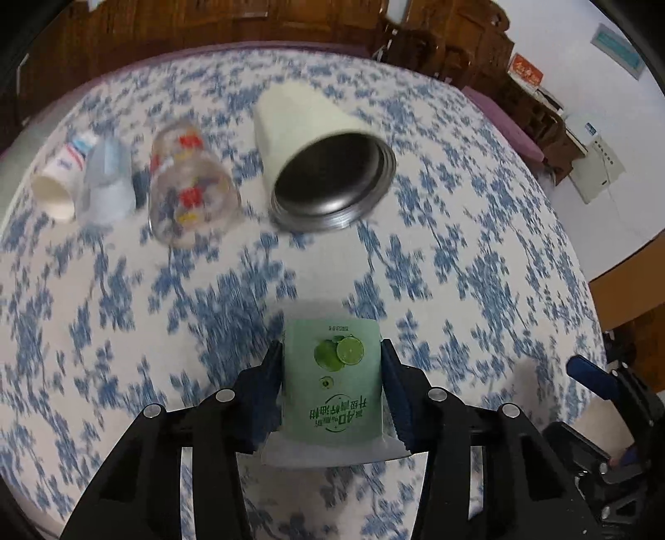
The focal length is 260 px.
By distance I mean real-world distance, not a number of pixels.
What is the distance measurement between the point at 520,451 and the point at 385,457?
0.201ft

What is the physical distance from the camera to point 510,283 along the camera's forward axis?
0.229 m

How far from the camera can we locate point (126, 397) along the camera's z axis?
118mm

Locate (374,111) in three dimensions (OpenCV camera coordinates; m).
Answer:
(0.062, -0.249, 0.309)

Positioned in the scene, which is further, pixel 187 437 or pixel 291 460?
pixel 291 460

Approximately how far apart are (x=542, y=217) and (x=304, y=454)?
18.61 inches

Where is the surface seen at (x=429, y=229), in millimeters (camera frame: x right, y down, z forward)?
(93, -51, 230)

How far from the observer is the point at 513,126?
0.786m

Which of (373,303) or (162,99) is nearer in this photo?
(373,303)

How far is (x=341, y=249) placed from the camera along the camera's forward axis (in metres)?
0.198

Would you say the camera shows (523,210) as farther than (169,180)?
Yes

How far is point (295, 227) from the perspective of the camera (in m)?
0.185

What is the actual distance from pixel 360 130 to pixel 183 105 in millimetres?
297

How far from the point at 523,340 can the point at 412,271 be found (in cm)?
14.8

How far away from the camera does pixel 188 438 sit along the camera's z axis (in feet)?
0.199

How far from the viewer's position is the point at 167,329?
0.145 metres

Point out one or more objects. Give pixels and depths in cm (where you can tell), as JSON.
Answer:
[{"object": "clear cup", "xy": [108, 183]}, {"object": "paper cup", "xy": [58, 187]}, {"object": "printed glass", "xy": [189, 187]}, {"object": "cream steel-lined mug", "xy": [320, 170], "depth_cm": 19.1}, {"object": "small green cup", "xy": [333, 382], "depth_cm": 9.5}]

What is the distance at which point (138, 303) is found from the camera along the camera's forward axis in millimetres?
146
